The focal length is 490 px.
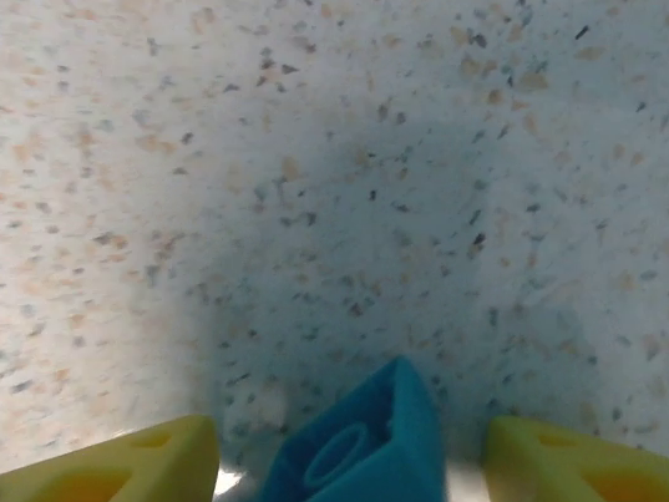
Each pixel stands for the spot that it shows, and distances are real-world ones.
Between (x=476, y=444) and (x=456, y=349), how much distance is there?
0.063 feet

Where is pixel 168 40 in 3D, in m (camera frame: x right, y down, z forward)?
(-0.030, -0.038, 0.090)

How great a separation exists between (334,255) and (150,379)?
4.6 centimetres

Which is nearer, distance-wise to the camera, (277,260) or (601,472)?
(601,472)

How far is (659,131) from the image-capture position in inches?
3.17

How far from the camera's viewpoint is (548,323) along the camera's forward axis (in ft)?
0.286

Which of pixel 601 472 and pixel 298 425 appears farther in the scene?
pixel 298 425

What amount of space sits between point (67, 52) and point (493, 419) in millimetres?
104

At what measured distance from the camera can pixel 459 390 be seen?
9.1 cm

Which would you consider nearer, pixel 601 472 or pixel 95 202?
pixel 601 472

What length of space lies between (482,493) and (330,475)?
4.2cm

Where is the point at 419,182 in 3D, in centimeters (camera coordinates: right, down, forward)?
(1.5, -1.2, 8.7)

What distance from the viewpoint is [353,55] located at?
0.086 m

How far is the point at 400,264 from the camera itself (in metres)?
0.089

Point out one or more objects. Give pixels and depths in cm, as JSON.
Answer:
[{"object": "light-blue studded plastic brick", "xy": [360, 485], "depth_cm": 6.3}]

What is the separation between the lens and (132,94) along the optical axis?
0.302 ft

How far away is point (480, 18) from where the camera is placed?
8.2cm

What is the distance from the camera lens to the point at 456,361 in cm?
9.0
